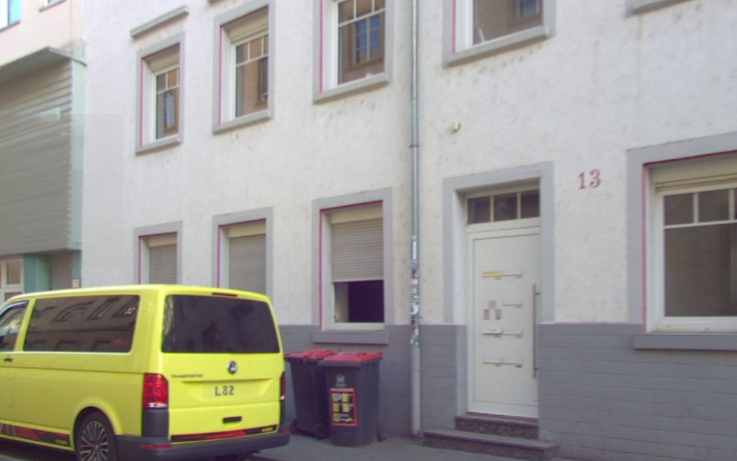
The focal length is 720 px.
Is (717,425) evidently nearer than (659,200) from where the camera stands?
Yes

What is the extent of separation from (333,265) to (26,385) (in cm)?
413

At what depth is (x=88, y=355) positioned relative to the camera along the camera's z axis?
6.82 metres

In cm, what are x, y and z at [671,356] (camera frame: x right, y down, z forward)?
(283, 115, 668)

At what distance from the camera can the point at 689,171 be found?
22.8 ft

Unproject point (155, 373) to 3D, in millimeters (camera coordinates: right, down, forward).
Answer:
(-1918, 1246, 6317)

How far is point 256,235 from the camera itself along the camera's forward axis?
428 inches

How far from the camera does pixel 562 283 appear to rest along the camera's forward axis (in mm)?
7433

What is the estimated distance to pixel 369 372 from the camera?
8.28 metres

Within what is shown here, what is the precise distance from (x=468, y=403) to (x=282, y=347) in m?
2.30

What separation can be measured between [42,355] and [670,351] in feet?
20.6

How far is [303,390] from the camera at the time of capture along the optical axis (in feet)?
28.6

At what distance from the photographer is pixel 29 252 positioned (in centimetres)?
1469

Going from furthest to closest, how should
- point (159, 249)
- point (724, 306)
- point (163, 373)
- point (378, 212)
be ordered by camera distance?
point (159, 249) → point (378, 212) → point (724, 306) → point (163, 373)

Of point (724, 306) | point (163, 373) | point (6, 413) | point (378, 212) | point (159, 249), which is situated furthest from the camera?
point (159, 249)

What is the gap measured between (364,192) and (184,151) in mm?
4003

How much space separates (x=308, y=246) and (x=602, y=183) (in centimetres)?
413

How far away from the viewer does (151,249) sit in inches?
494

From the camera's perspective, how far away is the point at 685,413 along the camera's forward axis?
6.51 meters

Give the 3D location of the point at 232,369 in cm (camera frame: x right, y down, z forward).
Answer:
(-132, 130, 682)

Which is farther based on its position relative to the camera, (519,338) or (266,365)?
(519,338)

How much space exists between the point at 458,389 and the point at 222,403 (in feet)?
9.34

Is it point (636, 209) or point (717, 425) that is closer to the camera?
point (717, 425)
